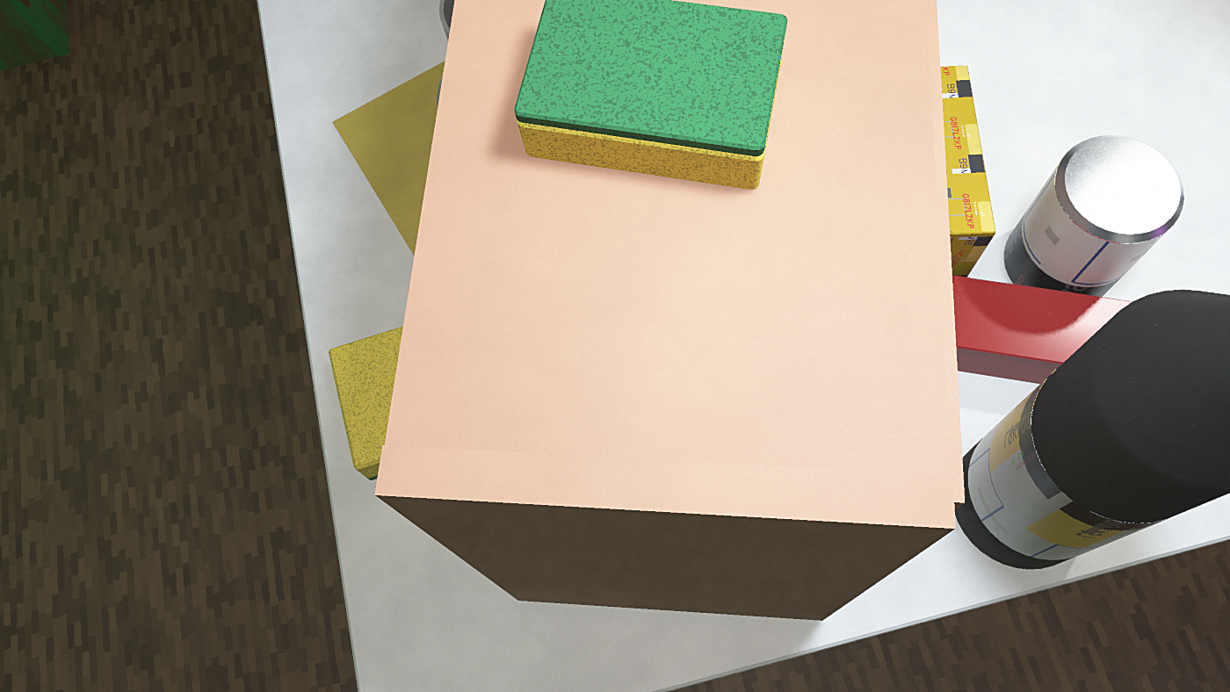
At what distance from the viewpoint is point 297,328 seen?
1.599 m

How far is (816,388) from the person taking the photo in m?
0.335

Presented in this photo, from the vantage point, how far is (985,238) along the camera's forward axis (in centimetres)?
61.2

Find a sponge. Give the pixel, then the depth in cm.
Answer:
[653,88], 34.7 cm

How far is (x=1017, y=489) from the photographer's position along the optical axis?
1.706ft

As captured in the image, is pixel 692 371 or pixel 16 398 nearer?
pixel 692 371

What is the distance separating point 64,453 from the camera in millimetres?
1547

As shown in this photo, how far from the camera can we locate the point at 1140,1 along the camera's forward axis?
0.759 metres

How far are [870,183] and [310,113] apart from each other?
0.542 m

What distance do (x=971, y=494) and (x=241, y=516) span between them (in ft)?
3.961

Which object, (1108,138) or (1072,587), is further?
(1072,587)

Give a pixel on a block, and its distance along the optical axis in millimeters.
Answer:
(1022, 327), 627 millimeters

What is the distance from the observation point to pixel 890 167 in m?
0.363

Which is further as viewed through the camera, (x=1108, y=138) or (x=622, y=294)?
(x=1108, y=138)

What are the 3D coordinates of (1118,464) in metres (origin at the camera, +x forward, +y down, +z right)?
(0.419, 0.051, 0.216)

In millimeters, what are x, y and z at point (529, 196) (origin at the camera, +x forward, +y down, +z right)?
(368, -56, -32)

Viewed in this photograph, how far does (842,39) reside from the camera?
385mm

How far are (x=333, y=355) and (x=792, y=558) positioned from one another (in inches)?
15.00

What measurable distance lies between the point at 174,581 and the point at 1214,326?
1.451 m
